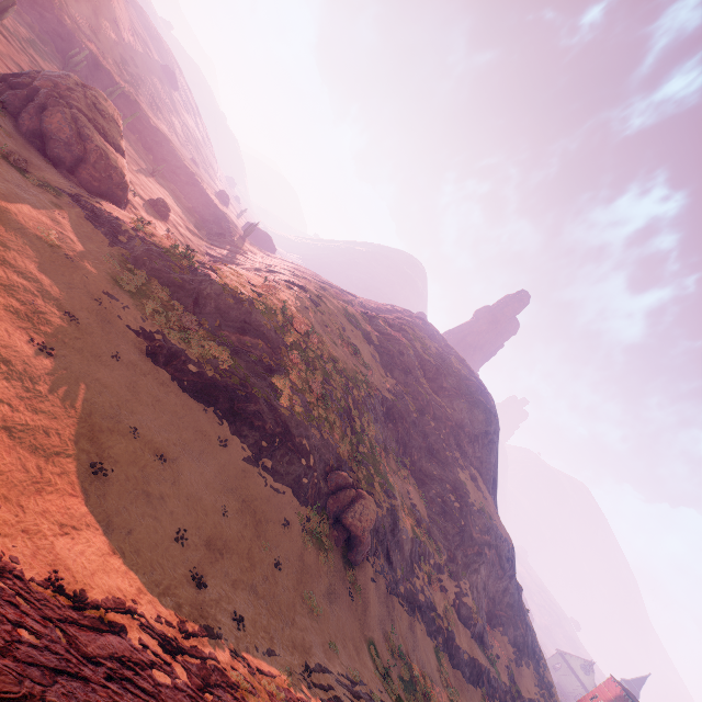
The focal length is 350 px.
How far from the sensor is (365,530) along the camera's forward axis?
2256 centimetres

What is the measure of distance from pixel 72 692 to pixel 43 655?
90cm

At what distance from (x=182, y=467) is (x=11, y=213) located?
43.6 feet

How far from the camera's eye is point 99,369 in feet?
46.4

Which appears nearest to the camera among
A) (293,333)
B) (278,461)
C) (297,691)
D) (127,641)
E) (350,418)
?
(127,641)

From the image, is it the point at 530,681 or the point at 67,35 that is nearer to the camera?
the point at 530,681

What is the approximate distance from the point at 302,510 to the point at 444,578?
66.0 feet

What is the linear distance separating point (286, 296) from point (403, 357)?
2259 cm

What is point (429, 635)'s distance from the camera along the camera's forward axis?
87.0ft

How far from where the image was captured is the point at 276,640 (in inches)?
496

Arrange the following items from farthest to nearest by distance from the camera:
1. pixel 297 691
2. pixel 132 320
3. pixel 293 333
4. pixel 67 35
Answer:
pixel 67 35, pixel 293 333, pixel 132 320, pixel 297 691

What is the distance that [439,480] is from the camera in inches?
1597

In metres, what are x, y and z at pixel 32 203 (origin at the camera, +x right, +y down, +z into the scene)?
(-15.56, -7.20, 17.14)

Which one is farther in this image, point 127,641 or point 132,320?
point 132,320

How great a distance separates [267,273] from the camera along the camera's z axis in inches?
1779

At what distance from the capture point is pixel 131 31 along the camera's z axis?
71062mm

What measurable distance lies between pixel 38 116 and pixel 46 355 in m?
20.8

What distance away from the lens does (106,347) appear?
15.4 m

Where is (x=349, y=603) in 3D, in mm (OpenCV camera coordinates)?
(-93, 14237, 19766)

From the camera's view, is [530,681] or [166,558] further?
[530,681]

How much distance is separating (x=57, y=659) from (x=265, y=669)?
24.3 ft

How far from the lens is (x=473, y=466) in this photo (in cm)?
5081

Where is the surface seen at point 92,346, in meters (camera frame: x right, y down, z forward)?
(-10.77, -0.21, 14.64)
